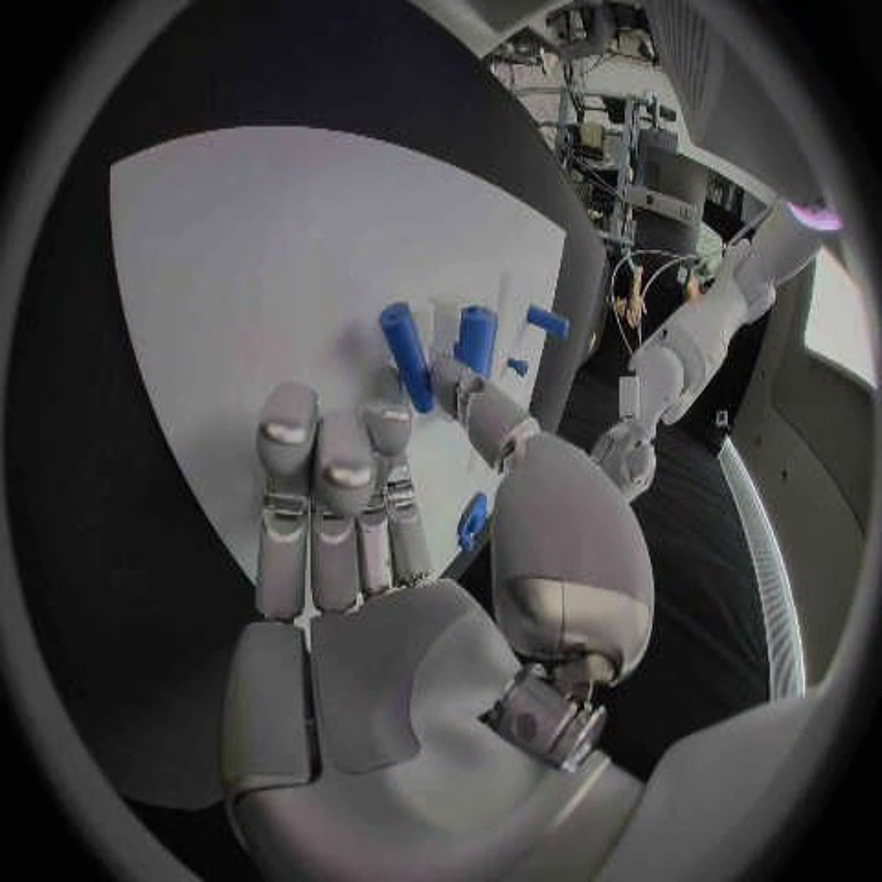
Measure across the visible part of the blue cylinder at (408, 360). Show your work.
True size ≈ 5.0 cm
Edge pixels: (392, 306), (424, 412)
Size in the image = √((424 − 392)² + (412 − 306)²) = 111 px
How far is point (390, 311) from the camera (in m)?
0.104
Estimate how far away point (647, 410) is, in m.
0.292
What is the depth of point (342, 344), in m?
0.106
